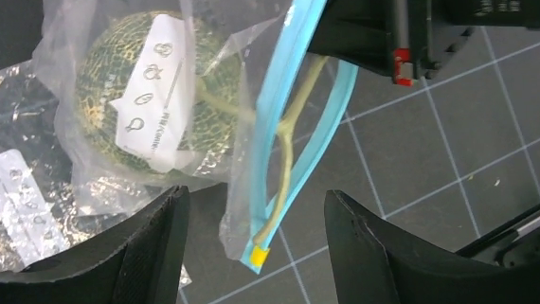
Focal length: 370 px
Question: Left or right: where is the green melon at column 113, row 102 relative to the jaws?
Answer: Left

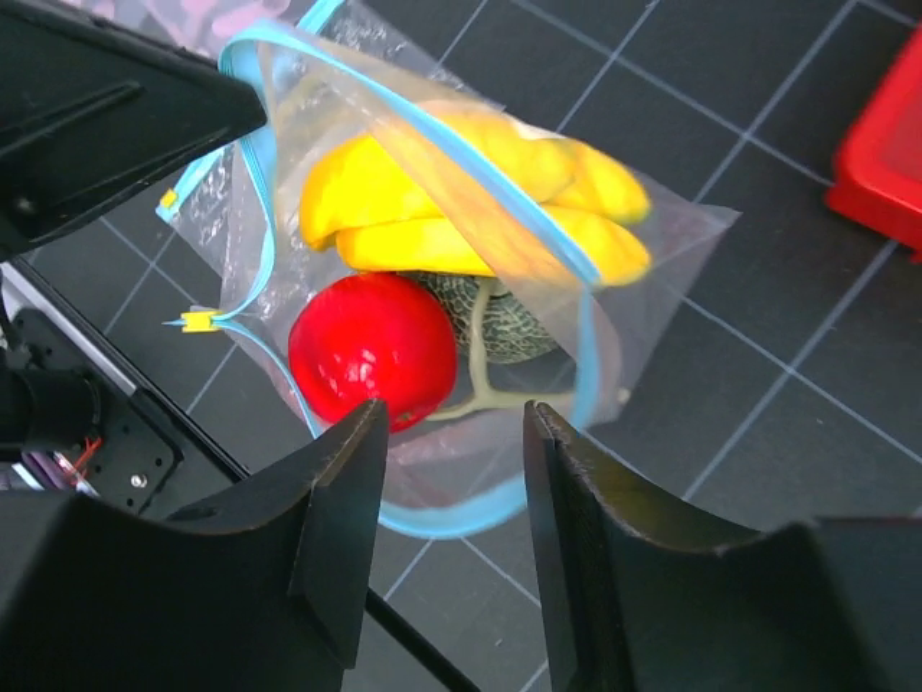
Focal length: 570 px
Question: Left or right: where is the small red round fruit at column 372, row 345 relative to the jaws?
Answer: Left

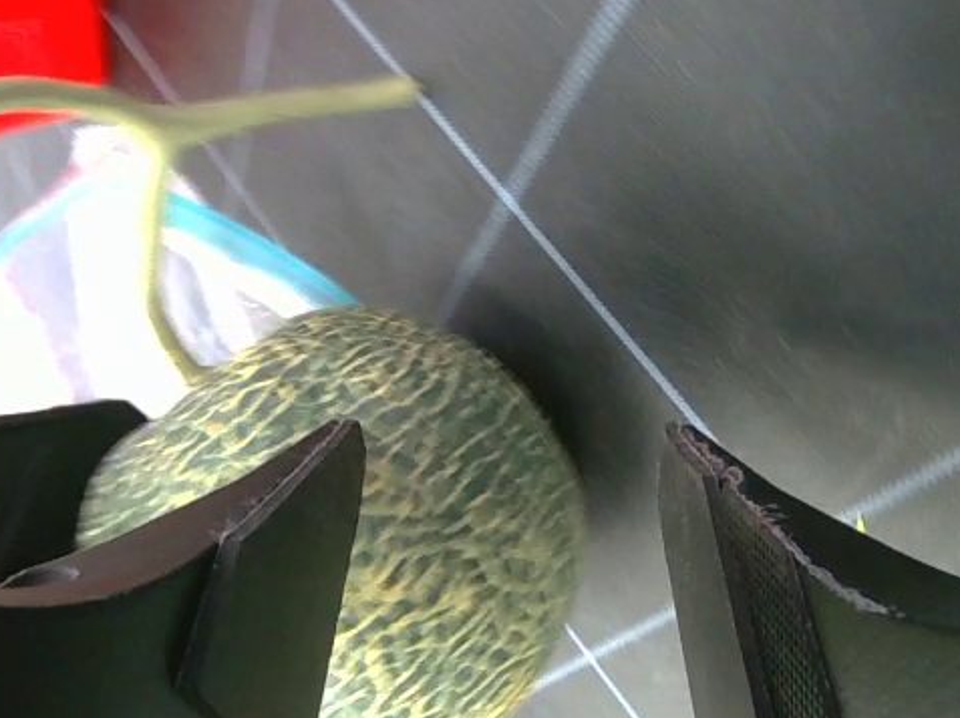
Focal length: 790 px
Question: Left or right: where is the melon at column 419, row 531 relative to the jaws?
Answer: Left

